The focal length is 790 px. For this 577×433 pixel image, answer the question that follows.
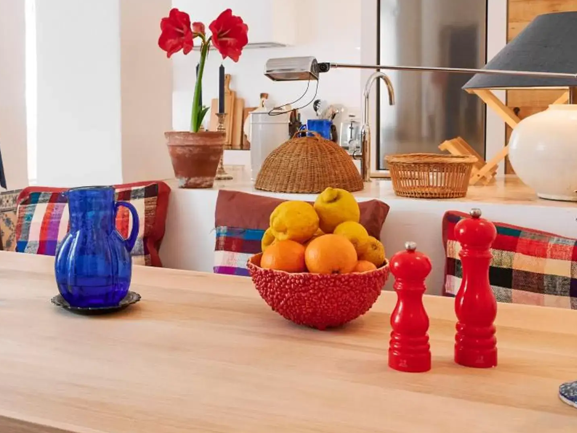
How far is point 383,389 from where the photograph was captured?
1118 millimetres

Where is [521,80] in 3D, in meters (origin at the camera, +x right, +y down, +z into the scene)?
(0.58, -0.35, 2.08)

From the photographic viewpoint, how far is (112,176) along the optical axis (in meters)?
2.71

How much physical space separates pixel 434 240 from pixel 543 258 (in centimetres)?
40

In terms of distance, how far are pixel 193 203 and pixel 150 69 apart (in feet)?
1.93

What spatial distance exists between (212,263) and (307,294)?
1226 mm

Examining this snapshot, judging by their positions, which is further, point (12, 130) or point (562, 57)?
point (12, 130)

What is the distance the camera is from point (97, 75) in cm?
267

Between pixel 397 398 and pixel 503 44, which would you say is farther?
pixel 503 44

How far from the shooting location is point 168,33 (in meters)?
2.52

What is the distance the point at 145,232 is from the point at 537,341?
139 centimetres

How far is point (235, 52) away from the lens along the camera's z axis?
2.59m

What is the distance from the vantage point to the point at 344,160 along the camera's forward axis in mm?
2469

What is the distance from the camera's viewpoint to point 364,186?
2.71 m

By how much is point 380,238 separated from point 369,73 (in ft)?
9.65

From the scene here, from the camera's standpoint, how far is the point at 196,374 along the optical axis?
3.81ft

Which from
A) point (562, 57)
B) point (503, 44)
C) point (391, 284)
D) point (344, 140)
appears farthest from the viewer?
point (503, 44)

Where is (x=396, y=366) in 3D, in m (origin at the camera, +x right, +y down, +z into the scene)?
(0.15, 0.22, 1.20)

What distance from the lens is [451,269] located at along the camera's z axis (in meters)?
2.06

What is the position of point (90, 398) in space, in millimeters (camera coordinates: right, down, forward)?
(-266, 244, 1055)

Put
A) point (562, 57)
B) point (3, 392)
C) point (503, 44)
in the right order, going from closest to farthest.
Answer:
point (3, 392) → point (562, 57) → point (503, 44)

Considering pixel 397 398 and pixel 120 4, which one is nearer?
pixel 397 398

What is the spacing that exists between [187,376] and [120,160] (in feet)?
5.41
